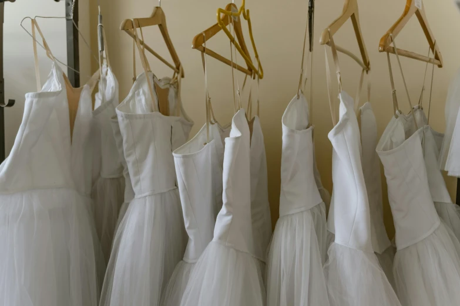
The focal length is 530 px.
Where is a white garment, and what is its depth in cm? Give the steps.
Location: (109, 165)
Edges: (106, 66), (107, 261)
Size in the image = √((107 - 106)² + (261 - 66)²) = 195 px
Real size ≈ 53.3 cm
Distance from the camera = focal length × real size / size in the image = 530 × 53.3 / 195 = 144.9 cm
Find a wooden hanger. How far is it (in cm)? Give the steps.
Location: (163, 29)
Edges: (140, 18), (184, 75)
Size in the image = √((184 - 140)² + (75 - 18)²) = 72 px
Real size ≈ 18.6 cm
Distance from the camera = focal length × real size / size in the image = 530 × 18.6 / 72 = 136.9 cm
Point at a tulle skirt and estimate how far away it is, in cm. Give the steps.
Location: (107, 209)
Edges: (105, 261), (109, 178)
Size in the image = √((109 - 105)² + (261 - 178)²) = 83 px
Real size ≈ 22.8 cm
Distance from the camera = focal length × real size / size in the image = 530 × 22.8 / 83 = 145.6 cm
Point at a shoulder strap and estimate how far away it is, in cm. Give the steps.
Location: (144, 67)
Edges: (133, 20), (156, 111)
Size in the image = √((156 - 133)² + (111 - 20)²) = 94 px
Real size ≈ 22.9 cm
Distance from the camera = focal length × real size / size in the image = 530 × 22.9 / 94 = 129.1 cm
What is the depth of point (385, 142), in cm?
125.8
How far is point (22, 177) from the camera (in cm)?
122.8
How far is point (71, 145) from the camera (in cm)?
134.2
